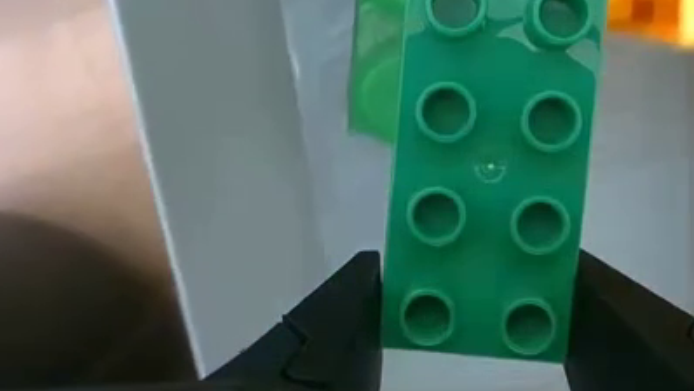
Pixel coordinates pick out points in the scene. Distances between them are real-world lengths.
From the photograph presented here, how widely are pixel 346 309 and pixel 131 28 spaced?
0.071m

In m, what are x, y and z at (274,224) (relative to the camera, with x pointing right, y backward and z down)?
(-0.021, -0.174, 0.008)

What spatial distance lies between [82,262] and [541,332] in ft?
0.538

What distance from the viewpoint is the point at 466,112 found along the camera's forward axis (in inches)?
3.21

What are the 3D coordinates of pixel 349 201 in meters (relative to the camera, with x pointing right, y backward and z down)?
(0.001, -0.191, 0.002)

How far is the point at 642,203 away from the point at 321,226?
106 mm

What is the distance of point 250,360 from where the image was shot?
68 mm

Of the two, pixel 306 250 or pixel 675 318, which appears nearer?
pixel 675 318

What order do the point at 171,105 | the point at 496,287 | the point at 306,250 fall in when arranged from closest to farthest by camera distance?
the point at 496,287 → the point at 171,105 → the point at 306,250

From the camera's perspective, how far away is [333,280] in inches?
3.61

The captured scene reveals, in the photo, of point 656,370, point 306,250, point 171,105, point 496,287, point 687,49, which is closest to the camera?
point 656,370

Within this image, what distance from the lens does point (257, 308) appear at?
161 millimetres

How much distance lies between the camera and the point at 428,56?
81mm

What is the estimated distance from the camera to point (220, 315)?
0.466 ft

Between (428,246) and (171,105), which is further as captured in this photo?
(171,105)

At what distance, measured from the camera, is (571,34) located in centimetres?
7.7

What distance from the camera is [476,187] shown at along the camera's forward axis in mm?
83

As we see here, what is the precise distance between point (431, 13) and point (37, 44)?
0.169 m

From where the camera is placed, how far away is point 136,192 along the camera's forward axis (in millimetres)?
210

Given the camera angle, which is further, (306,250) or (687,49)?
(306,250)

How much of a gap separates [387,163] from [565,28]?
4.32 inches

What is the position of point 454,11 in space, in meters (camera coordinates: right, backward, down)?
(0.016, -0.081, -0.027)

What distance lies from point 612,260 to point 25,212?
0.210 m
